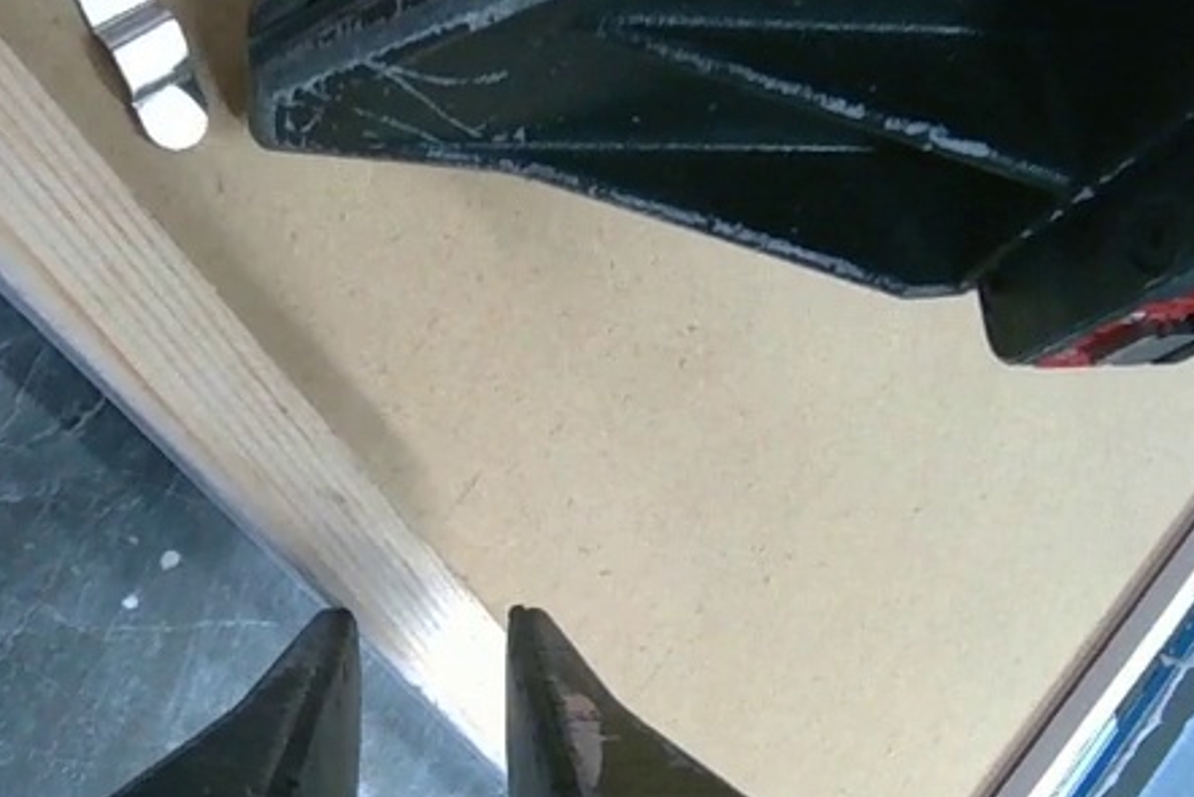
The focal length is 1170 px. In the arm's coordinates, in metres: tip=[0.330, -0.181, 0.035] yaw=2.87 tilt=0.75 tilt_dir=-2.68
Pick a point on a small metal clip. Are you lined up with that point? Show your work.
Small metal clip: pixel (133, 22)
Where the gripper would land if lowered vertically: (397, 608)
Error right in the image: about -0.026 m
Error up in the image: about 0.073 m
Image right, in the arm's axes = (cos(yaw), sin(yaw)) = (cos(2.87), sin(2.87)) = (-0.963, 0.268)
Image up, in the arm's axes = (-sin(yaw), cos(yaw)) = (-0.268, -0.963)
Move = error right * image right + error up * image up = -0.026 * (-0.963, 0.268) + 0.073 * (-0.268, -0.963) = (0.005, -0.077) m
New position = tip + move = (0.330, -0.181) + (0.005, -0.077) = (0.335, -0.258) m
Length of the move = sqrt(0.005^2 + (-0.077)^2) = 0.077 m
Lined up (within 0.02 m)? 0.077 >= 0.02, so no
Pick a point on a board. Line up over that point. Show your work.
Board: pixel (865, 536)
Where the gripper would land if lowered vertically: (397, 608)
Error right in the image: about 0.124 m
Error up in the image: about -0.030 m (measured in the arm's xy plane; from this camera angle, the point appears above the landing spot)
Image right, in the arm's axes = (cos(yaw), sin(yaw)) = (cos(2.87), sin(2.87)) = (-0.963, 0.268)
Image up, in the arm's axes = (-sin(yaw), cos(yaw)) = (-0.268, -0.963)
Move = error right * image right + error up * image up = 0.124 * (-0.963, 0.268) + (-0.030) * (-0.268, -0.963) = (-0.111, 0.062) m
New position = tip + move = (0.330, -0.181) + (-0.111, 0.062) = (0.219, -0.119) m
Length of the move = sqrt((-0.111)^2 + 0.062^2) = 0.127 m
Lined up before moving (within 0.02 m)? 0.127 >= 0.02, so no
